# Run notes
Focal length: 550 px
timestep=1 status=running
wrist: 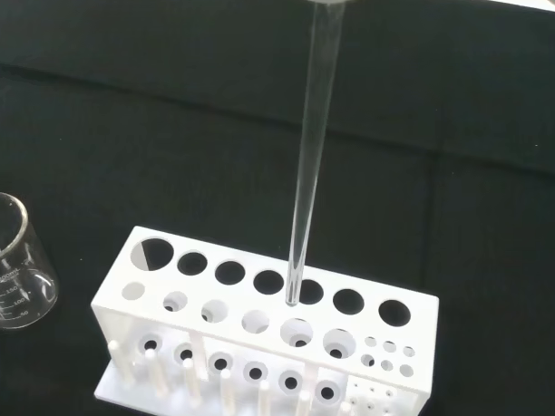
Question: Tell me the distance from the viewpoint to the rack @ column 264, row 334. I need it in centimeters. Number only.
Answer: 36.6

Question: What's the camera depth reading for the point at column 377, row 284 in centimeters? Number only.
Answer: 39.5

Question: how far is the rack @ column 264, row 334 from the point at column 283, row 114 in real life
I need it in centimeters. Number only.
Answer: 34.6

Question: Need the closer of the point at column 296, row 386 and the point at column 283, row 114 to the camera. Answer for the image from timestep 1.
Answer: point at column 296, row 386

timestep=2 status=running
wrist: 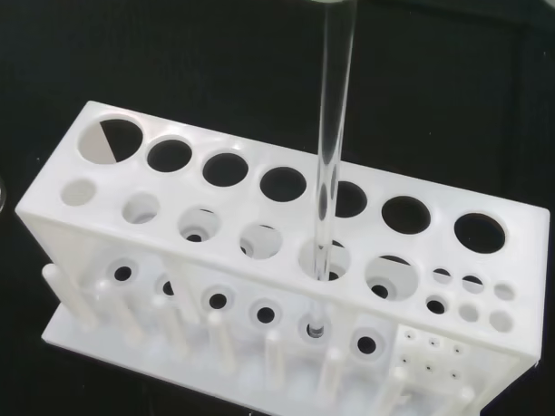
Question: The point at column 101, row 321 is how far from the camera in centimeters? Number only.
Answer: 31.0

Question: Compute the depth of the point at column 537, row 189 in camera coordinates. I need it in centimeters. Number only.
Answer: 36.7

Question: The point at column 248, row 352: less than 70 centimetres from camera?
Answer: Yes.

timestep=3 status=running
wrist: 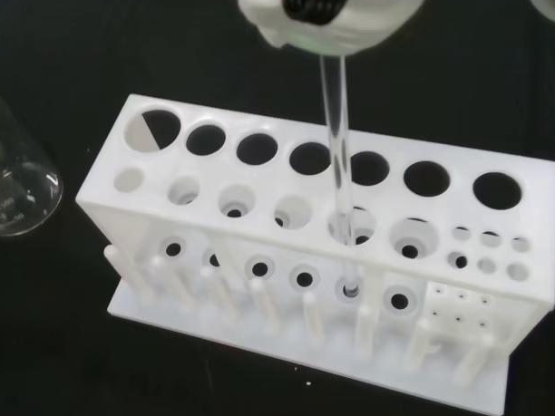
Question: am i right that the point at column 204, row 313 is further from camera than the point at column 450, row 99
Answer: No.

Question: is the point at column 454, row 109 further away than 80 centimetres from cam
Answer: No.

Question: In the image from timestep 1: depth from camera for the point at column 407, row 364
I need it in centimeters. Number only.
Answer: 35.8

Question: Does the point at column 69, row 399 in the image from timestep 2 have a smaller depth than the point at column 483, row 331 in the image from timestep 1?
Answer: Yes.

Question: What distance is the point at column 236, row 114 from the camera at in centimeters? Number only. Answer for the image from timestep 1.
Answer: 64.8

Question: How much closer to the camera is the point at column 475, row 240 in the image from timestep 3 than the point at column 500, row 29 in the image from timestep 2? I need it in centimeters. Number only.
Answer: 20.4

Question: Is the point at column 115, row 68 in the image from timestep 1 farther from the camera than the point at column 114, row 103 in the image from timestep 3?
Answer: Yes.

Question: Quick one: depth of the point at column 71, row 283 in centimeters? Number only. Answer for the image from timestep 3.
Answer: 36.2

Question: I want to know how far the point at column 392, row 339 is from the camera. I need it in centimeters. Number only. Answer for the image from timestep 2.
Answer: 30.0

